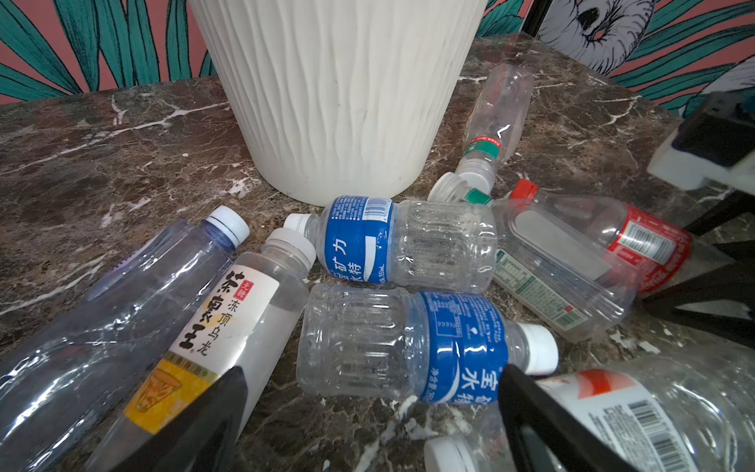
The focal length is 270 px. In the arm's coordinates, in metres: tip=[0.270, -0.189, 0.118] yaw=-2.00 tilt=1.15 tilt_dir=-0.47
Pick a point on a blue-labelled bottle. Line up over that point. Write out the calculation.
Blue-labelled bottle: pixel (408, 351)
Where the gripper would land: (353, 417)
Error right in the picture: about 0.027 m
Error up in the picture: about 0.022 m
Picture right, in the arm's axes = (cos(yaw), sin(yaw)) = (cos(-2.00), sin(-2.00)) = (-0.416, -0.909)
Picture up, in the arm's axes = (-sin(yaw), cos(yaw)) = (0.909, -0.416)
Move = error right * picture right + error up * picture up = 0.027 * (-0.416, -0.909) + 0.022 * (0.909, -0.416) = (0.009, -0.034) m
Target = tip + move = (0.270, -0.189) + (0.009, -0.034) = (0.279, -0.223) m
Length of the move = sqrt(0.009^2 + (-0.034)^2) = 0.035 m
Already lined up (within 0.02 m)? 0.035 >= 0.02, so no
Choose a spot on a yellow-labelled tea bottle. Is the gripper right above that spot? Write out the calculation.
Yellow-labelled tea bottle: pixel (228, 319)
Where the gripper would land: (353, 417)
Error right in the picture: about -0.074 m
Error up in the picture: about 0.037 m
Picture right, in the arm's axes = (cos(yaw), sin(yaw)) = (cos(-2.00), sin(-2.00)) = (-0.416, -0.909)
Picture up, in the arm's axes = (-sin(yaw), cos(yaw)) = (0.909, -0.416)
Move = error right * picture right + error up * picture up = -0.074 * (-0.416, -0.909) + 0.037 * (0.909, -0.416) = (0.064, 0.052) m
Target = tip + move = (0.270, -0.189) + (0.064, 0.052) = (0.334, -0.137) m
Length of the move = sqrt(0.064^2 + 0.052^2) = 0.082 m
Lined up (within 0.02 m)? 0.082 >= 0.02, so no
